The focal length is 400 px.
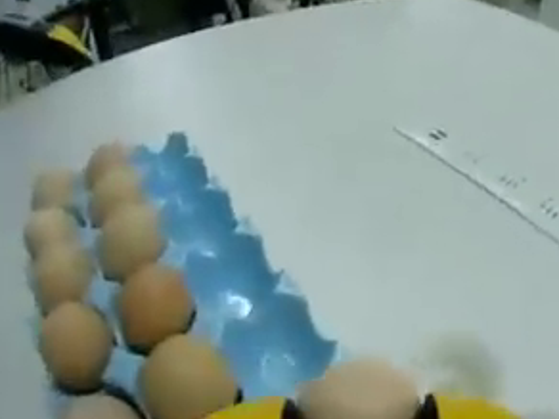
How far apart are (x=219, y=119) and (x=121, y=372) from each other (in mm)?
288

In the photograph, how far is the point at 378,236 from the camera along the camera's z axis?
0.859 ft

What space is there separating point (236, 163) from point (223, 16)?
2111 millimetres

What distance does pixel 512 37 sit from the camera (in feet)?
1.878

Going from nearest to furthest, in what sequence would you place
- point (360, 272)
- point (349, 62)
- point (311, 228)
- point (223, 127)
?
point (360, 272), point (311, 228), point (223, 127), point (349, 62)

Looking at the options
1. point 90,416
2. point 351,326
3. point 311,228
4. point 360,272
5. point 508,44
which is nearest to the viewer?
point 90,416

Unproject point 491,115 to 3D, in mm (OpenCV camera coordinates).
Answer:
(218, -101, 371)

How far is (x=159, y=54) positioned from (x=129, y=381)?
0.540m

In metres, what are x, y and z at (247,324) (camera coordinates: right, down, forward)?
(-0.017, 0.057, 0.196)

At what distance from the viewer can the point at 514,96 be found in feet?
1.317

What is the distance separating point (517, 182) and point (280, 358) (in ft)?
0.790

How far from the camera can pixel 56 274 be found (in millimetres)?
193

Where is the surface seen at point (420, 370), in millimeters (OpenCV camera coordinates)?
(70, 84, 187)

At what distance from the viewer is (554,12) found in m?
1.798

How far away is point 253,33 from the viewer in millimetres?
612

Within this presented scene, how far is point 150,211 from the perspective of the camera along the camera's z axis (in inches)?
8.74

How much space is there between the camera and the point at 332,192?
0.300 m

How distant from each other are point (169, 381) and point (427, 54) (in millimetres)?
519

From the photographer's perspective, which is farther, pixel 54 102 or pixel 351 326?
pixel 54 102

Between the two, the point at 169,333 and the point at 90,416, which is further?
the point at 169,333

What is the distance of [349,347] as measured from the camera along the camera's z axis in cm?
20.4

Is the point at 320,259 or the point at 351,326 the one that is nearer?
the point at 351,326

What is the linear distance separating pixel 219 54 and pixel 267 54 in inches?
2.91
